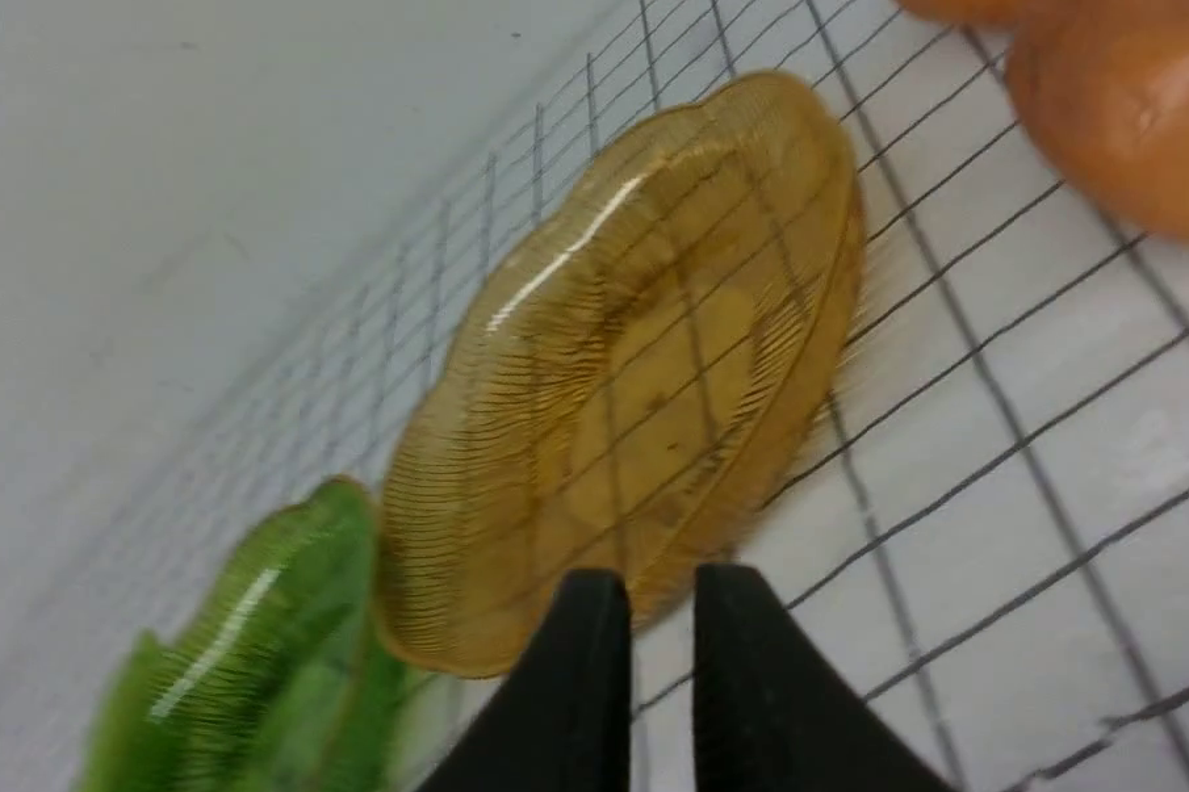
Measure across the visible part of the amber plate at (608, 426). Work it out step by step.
Actual span ≈ 23.5 cm
Opposite edges: (470, 675), (797, 80)
Span in the image = √((797 - 470)² + (675 - 80)²) = 679 px
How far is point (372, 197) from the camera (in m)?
0.853
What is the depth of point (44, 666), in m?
0.959
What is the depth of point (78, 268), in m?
0.880
